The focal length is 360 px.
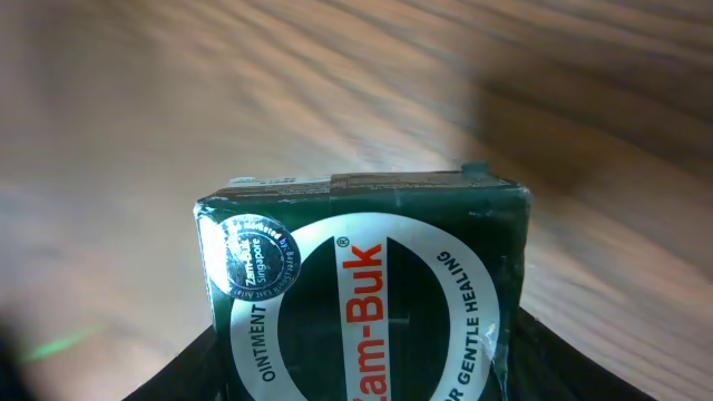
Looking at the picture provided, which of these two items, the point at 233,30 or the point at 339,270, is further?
the point at 233,30

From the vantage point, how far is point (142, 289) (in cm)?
25.8

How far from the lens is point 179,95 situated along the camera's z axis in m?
0.21

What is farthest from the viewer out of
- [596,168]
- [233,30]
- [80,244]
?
[80,244]

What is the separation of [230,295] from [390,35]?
12.8 centimetres

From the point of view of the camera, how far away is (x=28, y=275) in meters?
0.33

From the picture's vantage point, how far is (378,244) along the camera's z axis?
0.212ft

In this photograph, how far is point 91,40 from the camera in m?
0.24

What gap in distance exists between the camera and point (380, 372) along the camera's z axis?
71 millimetres

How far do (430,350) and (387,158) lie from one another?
0.10 m

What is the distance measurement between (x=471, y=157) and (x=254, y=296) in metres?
0.11

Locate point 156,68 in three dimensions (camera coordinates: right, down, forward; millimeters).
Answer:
(-119, -79, 217)

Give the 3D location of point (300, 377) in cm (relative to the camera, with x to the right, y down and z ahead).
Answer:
(-1.0, 3.5, 7.1)

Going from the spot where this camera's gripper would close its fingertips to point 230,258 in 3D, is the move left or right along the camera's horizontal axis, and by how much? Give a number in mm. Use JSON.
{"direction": "left", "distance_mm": 22}

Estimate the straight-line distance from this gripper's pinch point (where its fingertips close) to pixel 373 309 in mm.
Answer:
31

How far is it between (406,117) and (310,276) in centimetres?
10.6

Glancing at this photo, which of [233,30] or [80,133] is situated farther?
[80,133]

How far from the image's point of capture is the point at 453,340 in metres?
0.07

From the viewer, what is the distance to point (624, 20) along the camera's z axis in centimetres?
11.8

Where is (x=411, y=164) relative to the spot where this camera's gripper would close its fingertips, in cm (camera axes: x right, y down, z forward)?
(2.5, -5.0, 6.2)

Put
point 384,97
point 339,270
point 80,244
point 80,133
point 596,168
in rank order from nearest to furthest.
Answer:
point 339,270 → point 596,168 → point 384,97 → point 80,133 → point 80,244

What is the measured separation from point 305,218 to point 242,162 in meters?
0.15

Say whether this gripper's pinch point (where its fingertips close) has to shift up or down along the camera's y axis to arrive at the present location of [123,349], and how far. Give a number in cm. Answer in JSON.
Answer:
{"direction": "down", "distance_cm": 8.3}

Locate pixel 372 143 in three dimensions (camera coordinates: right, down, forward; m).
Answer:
(0.009, -0.025, 0.164)

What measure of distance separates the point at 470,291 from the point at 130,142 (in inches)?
9.74

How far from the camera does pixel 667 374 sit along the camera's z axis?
0.13 m

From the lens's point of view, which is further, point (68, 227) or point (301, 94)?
point (68, 227)
